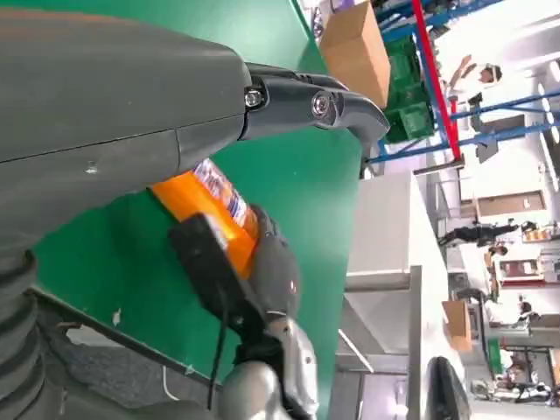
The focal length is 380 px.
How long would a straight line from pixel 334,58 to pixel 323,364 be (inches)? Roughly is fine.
27 inches
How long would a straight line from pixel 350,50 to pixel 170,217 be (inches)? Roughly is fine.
25 inches
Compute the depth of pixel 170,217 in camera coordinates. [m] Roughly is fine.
0.45 meters
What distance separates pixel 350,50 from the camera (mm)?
874 millimeters
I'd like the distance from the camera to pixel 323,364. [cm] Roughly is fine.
73 centimeters
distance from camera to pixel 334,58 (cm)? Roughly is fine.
89 centimeters
